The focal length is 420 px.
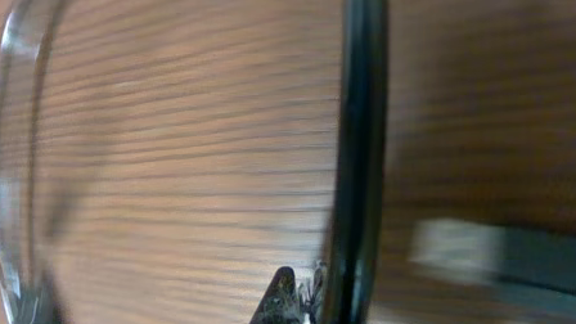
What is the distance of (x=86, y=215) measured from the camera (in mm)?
151

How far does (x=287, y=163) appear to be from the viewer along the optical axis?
0.110 m

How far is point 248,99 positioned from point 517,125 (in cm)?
6.6

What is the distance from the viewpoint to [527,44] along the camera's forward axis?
8.2 cm

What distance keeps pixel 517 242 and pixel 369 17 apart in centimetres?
5.9

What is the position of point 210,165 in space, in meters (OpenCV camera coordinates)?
(-0.023, 0.001, 0.122)

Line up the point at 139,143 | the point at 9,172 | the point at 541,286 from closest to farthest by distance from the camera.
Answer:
the point at 541,286 → the point at 139,143 → the point at 9,172

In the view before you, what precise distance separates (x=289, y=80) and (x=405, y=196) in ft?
0.134

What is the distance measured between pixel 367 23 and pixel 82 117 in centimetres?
10.4

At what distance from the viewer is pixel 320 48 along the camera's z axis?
10.3cm

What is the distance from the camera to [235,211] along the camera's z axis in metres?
0.120

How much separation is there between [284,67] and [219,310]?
7.4cm

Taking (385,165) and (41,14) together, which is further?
(41,14)

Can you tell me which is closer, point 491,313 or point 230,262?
point 491,313

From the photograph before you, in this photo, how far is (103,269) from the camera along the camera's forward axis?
0.150 metres

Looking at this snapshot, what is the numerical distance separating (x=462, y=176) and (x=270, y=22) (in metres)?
0.061

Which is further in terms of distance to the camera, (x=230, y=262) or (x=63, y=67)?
(x=63, y=67)

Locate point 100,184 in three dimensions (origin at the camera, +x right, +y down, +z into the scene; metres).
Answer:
(-0.065, 0.008, 0.145)

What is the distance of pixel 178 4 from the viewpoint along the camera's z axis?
122 millimetres

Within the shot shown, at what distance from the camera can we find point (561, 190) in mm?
82

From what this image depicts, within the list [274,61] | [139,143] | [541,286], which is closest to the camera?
[541,286]

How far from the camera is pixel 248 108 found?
0.375ft

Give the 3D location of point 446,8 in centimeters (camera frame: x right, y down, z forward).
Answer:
(3.4, -3.3, 8.8)
